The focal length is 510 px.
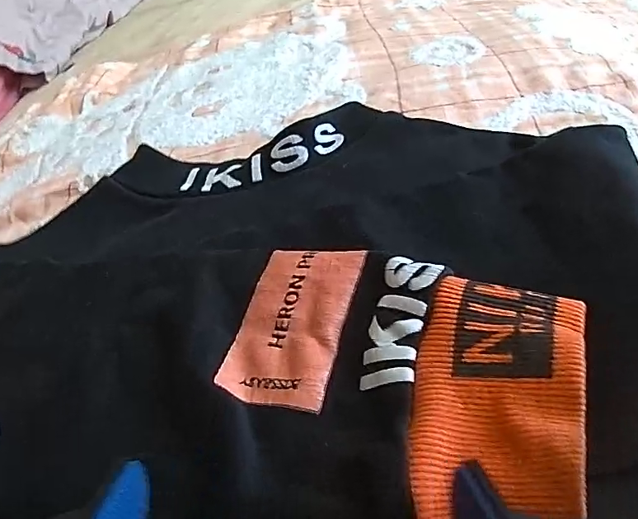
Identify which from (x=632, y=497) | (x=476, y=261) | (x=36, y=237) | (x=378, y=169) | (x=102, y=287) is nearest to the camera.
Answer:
(x=632, y=497)

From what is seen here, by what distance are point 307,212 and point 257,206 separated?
0.095 feet

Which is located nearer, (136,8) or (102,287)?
(102,287)

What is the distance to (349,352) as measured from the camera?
0.553 feet

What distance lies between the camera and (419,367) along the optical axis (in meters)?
0.153

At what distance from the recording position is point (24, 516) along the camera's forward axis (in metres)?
0.143

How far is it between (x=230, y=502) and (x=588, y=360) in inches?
4.75

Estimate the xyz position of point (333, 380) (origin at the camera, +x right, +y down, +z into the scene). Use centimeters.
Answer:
(0.5, 4.0, 16.4)

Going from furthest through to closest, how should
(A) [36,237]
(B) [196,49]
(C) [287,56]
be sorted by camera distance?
(B) [196,49] → (C) [287,56] → (A) [36,237]

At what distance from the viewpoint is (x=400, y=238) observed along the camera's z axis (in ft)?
0.692

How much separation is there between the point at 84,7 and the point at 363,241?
914 mm

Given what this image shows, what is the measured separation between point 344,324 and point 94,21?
0.943 metres

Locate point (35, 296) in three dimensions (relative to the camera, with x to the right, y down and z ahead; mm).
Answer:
(-142, 14, 225)

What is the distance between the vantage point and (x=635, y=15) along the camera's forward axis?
39.6 cm

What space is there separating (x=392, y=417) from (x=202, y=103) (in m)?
0.331

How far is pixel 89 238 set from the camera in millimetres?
271

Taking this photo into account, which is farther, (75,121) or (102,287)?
(75,121)

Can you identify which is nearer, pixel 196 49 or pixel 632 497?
pixel 632 497

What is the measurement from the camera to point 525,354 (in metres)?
0.141

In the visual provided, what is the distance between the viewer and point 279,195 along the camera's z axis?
252 millimetres

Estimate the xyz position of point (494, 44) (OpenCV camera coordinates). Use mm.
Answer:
(142, -180, 373)

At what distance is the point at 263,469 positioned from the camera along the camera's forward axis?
137 mm

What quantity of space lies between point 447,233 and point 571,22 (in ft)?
1.096
